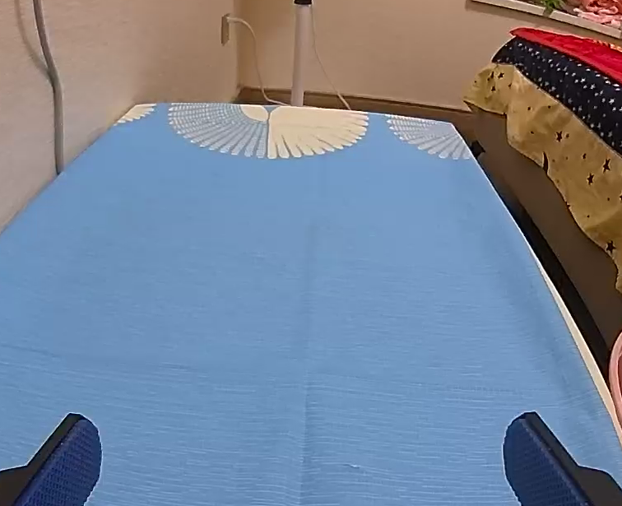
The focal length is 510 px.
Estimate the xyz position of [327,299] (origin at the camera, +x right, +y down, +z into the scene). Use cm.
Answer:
(1.2, 3.2, 35.4)

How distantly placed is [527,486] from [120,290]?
310mm

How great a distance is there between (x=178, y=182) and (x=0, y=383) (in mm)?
283

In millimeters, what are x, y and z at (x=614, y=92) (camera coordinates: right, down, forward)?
(470, -254, 660)

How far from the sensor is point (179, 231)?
41.4 cm

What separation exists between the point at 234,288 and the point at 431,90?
4.909 ft

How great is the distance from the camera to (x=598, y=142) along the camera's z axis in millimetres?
688

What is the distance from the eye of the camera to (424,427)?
26.3 centimetres

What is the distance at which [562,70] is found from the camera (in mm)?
824

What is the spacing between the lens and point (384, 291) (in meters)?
0.368

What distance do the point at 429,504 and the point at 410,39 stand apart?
1.592 metres

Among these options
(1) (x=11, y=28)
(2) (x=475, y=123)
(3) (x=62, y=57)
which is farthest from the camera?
(2) (x=475, y=123)

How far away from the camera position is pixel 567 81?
31.35 inches

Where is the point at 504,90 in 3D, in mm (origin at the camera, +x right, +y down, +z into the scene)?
(451, -383, 1082)

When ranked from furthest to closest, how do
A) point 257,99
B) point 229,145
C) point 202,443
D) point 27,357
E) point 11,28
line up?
point 257,99 → point 229,145 → point 11,28 → point 27,357 → point 202,443

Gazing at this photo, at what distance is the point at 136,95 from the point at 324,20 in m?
1.016

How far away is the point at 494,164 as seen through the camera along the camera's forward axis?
115.5 centimetres

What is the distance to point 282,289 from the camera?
1.183 feet

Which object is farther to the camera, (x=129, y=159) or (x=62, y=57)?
(x=129, y=159)

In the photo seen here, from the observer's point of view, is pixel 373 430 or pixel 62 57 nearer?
pixel 373 430

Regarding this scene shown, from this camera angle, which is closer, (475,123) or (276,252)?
(276,252)

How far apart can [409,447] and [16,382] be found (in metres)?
0.229

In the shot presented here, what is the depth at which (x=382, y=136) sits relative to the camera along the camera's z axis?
63.2cm
